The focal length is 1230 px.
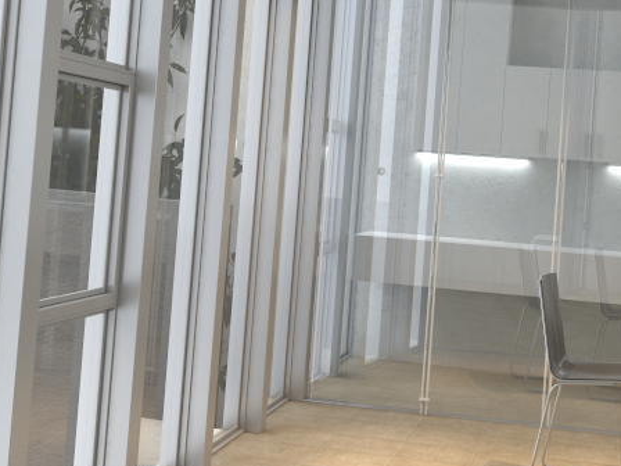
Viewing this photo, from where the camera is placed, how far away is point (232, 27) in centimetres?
516

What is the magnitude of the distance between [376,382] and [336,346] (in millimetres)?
302

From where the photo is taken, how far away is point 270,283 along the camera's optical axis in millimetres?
6113

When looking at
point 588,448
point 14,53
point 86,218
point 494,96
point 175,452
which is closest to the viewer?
point 14,53

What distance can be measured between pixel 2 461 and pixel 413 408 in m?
3.73

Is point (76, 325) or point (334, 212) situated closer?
point (76, 325)

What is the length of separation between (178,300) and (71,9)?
1622 millimetres

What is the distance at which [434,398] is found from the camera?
6.87 m

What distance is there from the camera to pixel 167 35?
4.34 m

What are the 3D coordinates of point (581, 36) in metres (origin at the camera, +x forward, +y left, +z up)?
(6.66, -1.49, 1.08)

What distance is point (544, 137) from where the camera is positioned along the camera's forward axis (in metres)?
6.72

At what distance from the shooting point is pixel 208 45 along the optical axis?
516cm

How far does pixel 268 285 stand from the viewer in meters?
6.12

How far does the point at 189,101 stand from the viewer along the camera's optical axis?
197 inches

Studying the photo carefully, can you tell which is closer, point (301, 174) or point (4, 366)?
point (4, 366)

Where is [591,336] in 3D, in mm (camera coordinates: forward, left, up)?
(6697, -1523, -557)

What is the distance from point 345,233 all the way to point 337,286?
0.99 ft

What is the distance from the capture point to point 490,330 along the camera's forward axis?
6.81m

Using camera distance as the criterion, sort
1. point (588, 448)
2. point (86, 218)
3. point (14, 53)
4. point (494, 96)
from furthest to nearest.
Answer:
point (494, 96)
point (588, 448)
point (86, 218)
point (14, 53)

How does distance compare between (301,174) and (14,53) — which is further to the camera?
(301,174)

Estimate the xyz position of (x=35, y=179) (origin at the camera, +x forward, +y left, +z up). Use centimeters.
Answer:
(343, 76, 15)

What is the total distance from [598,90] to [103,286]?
11.2 ft

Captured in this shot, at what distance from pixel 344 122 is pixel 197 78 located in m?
2.00
